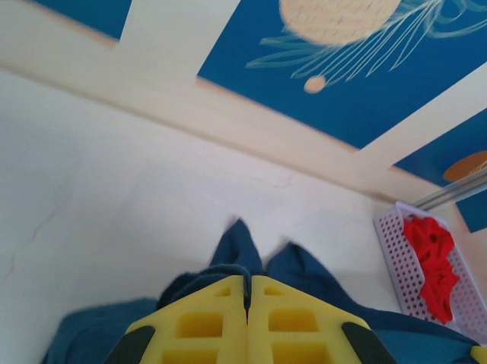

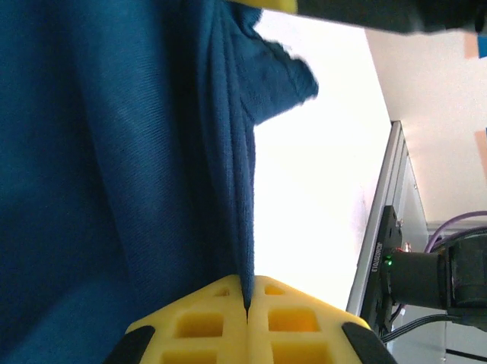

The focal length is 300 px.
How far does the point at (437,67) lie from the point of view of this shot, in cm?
about 47.2 cm
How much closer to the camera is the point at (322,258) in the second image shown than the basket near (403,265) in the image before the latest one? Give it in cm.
44.6 cm
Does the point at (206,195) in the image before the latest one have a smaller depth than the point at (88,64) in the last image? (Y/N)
N
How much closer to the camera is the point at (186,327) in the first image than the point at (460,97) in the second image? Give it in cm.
41.6 cm
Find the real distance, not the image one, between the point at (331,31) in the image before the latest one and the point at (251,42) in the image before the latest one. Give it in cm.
about 11.9 cm
